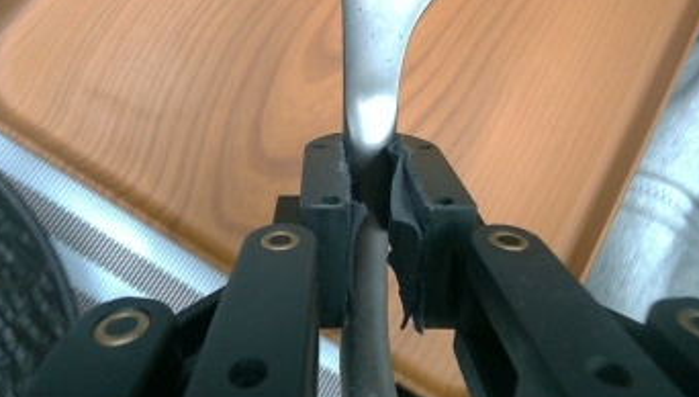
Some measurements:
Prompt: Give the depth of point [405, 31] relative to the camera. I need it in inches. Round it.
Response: about 4 inches

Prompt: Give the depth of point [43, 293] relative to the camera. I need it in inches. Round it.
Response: about 6 inches

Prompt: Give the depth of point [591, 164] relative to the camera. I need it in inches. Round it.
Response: about 9 inches

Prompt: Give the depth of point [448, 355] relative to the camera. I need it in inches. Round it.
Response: about 8 inches

